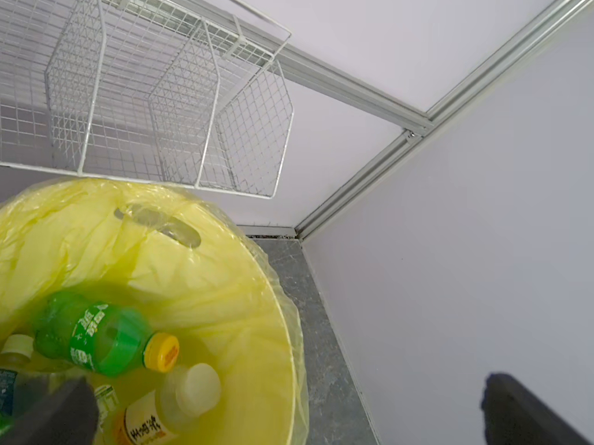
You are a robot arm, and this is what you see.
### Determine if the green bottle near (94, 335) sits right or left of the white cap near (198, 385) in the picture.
left

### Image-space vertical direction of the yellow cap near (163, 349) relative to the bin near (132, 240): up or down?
down

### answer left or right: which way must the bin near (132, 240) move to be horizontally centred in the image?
right

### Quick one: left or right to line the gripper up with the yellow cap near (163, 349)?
left

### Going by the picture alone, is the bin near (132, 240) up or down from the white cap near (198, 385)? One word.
up

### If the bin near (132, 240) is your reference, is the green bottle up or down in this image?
down

